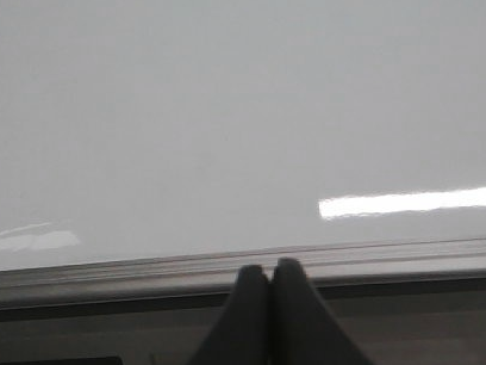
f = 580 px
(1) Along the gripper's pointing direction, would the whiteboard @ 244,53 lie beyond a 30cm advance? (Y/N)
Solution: N
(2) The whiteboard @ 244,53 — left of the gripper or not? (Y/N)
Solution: Y
